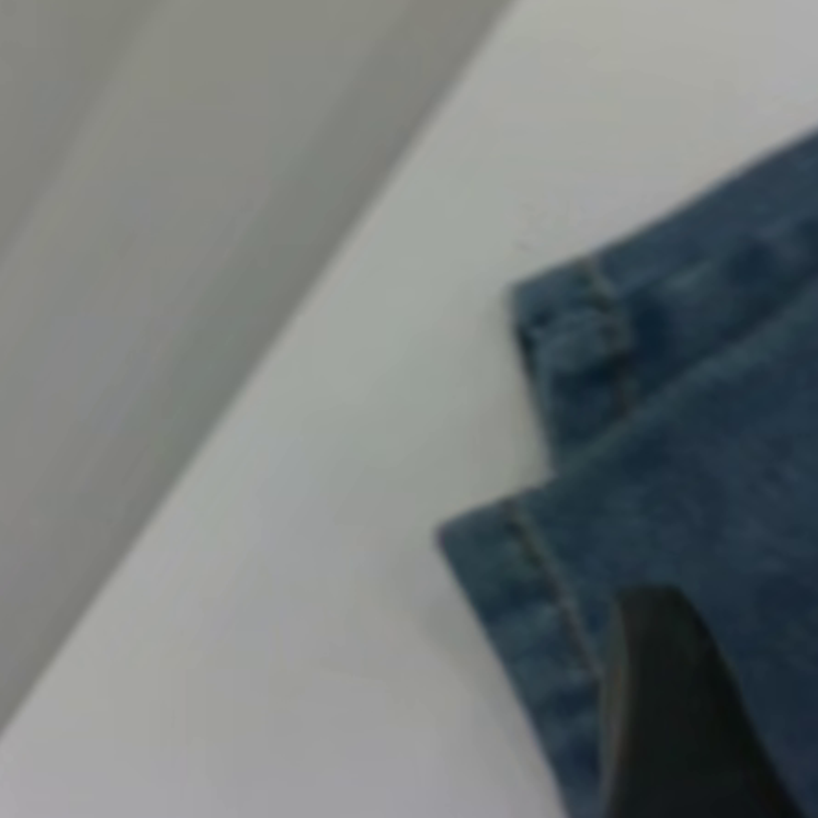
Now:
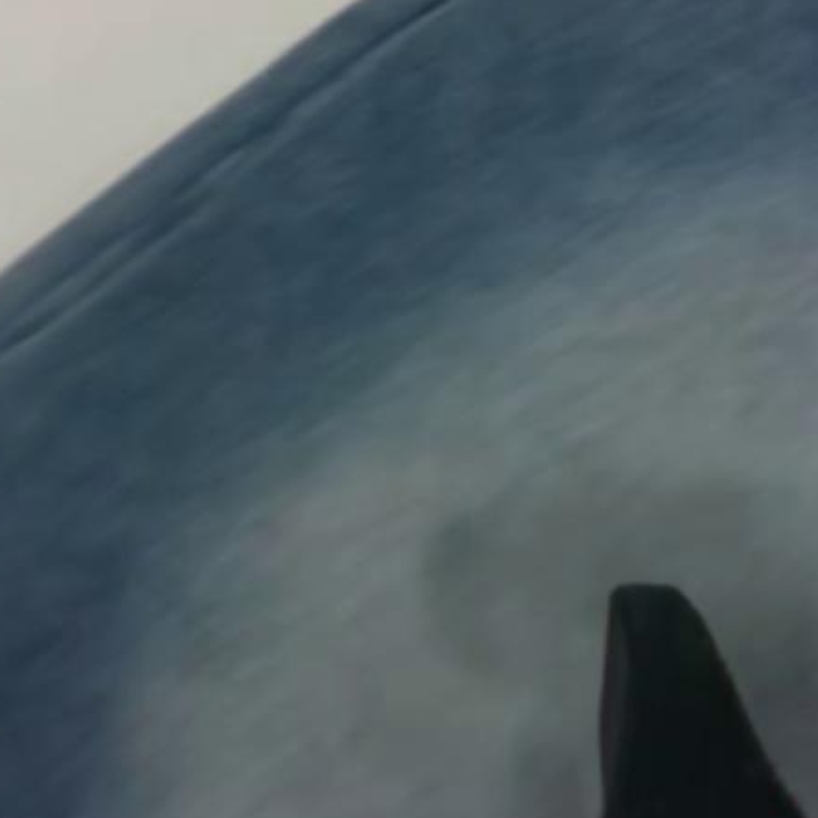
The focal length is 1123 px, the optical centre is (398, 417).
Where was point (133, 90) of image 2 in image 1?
out of view
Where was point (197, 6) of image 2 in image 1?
out of view
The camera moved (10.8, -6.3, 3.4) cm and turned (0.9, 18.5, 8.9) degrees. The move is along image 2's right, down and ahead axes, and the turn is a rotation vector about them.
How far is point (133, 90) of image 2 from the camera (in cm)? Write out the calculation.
Same point in image 1: out of view, so can't triangulate
Estimated depth ≈ 21.6 cm
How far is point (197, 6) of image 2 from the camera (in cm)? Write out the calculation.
Same point in image 1: out of view, so can't triangulate
Estimated depth ≈ 21.8 cm
